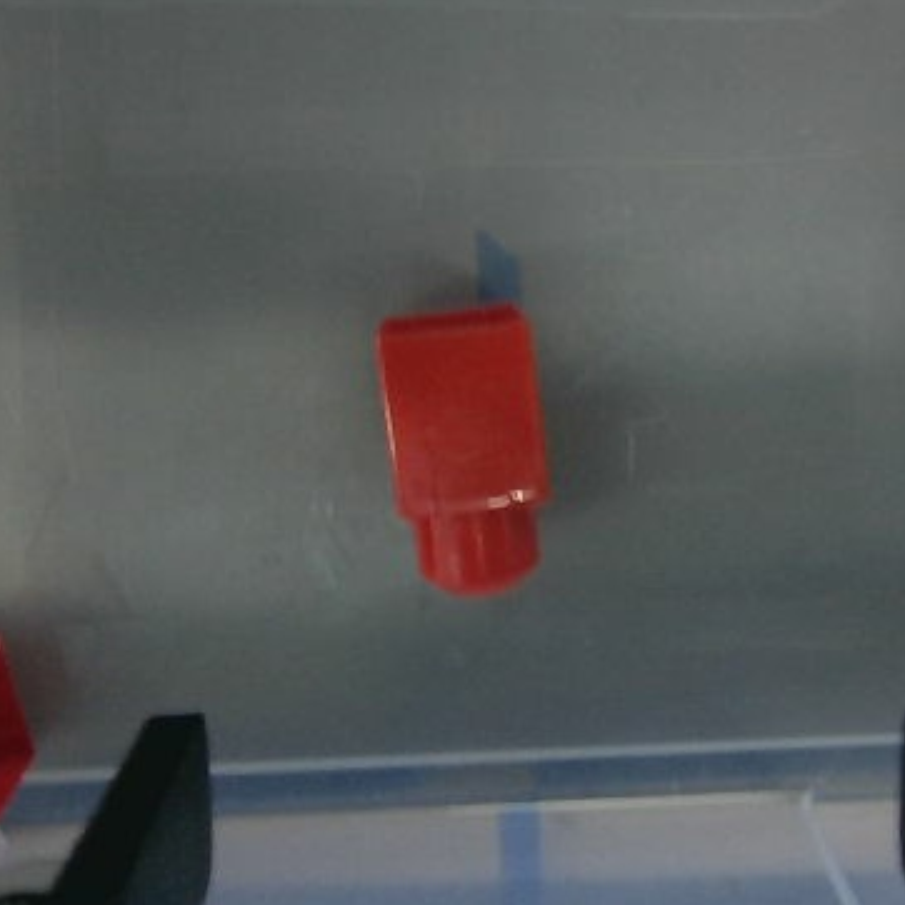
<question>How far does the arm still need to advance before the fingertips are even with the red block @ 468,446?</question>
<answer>77 millimetres</answer>
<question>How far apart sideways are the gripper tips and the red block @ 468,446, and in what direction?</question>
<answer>13 millimetres left</answer>
